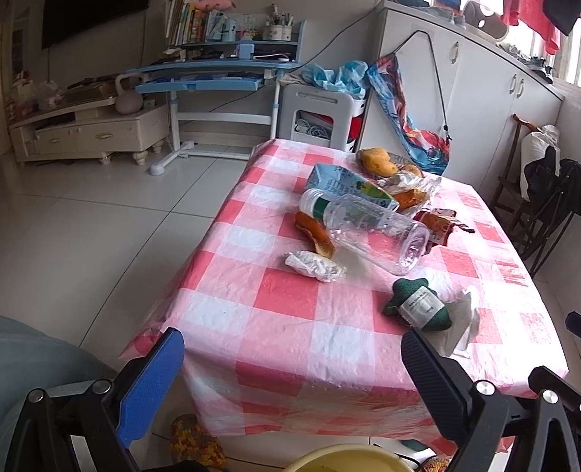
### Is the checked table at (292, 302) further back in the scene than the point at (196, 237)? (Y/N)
N.

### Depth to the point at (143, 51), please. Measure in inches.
49.6 in or so.

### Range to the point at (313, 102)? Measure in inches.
Maybe 46.6 in.

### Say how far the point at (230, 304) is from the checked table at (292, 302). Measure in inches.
Straight line: 2.3 in.

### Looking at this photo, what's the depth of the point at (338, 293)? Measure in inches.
Around 10.5 in.

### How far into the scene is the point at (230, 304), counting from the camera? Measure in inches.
The camera is 9.4 in from the point at (230, 304).

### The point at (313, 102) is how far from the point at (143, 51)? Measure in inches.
Roughly 47.4 in in a straight line.

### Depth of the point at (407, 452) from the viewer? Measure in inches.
I'd say 17.3 in.

